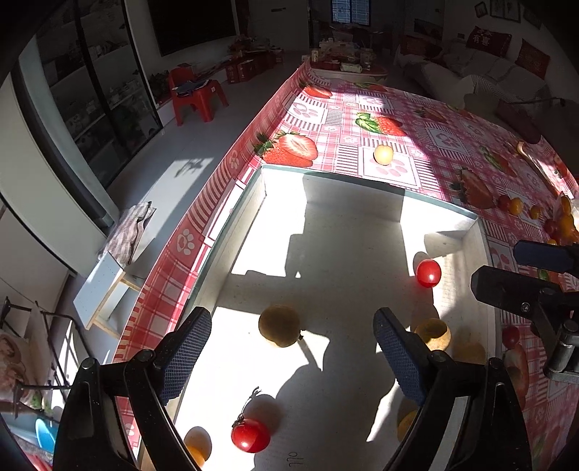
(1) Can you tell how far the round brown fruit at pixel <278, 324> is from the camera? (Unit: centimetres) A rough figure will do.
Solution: Roughly 12 cm.
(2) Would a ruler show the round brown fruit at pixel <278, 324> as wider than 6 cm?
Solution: no
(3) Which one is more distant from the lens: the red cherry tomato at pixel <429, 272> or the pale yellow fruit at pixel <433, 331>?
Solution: I think the red cherry tomato.
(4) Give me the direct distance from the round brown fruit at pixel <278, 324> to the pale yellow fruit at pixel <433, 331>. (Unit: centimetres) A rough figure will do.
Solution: They're about 10 cm apart.
